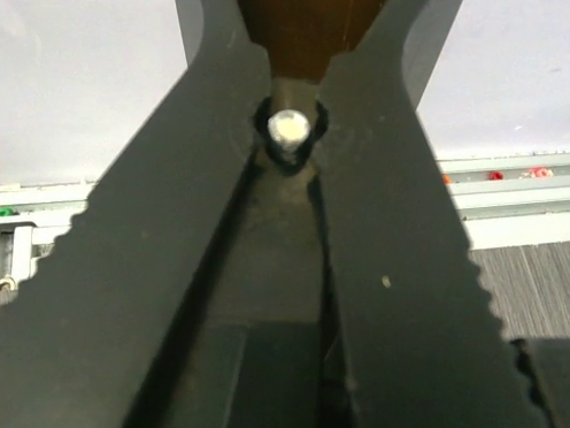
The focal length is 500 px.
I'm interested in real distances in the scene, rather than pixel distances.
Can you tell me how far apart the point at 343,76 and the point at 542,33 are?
0.708 feet

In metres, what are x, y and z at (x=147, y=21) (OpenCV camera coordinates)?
(-0.056, -0.079, 0.202)

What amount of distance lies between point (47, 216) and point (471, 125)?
264mm

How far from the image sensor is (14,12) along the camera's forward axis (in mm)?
190

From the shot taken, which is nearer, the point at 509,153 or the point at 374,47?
the point at 374,47

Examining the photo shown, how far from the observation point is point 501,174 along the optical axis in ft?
1.10

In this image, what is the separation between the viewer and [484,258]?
0.953 feet

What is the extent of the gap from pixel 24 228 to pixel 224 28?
10.10 inches

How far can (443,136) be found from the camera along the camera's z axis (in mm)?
318

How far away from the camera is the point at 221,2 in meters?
0.08

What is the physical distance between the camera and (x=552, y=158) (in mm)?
346

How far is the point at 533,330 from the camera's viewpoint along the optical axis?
276 mm

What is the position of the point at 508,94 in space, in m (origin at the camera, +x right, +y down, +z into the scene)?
(0.126, -0.067, 0.282)

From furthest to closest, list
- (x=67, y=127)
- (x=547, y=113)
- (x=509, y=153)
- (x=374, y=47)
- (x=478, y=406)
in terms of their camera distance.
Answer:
(x=509, y=153)
(x=547, y=113)
(x=67, y=127)
(x=374, y=47)
(x=478, y=406)

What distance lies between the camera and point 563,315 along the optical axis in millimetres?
281

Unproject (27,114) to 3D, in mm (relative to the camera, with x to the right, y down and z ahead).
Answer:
(-133, -51, 251)

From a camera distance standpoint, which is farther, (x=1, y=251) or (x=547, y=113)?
(x=547, y=113)

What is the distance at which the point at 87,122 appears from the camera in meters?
0.26

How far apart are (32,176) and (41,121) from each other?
66mm

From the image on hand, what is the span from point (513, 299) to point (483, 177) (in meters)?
0.09

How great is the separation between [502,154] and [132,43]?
257 millimetres

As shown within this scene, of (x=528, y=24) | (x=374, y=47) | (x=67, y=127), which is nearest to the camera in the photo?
(x=374, y=47)

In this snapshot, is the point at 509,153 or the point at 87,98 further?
the point at 509,153
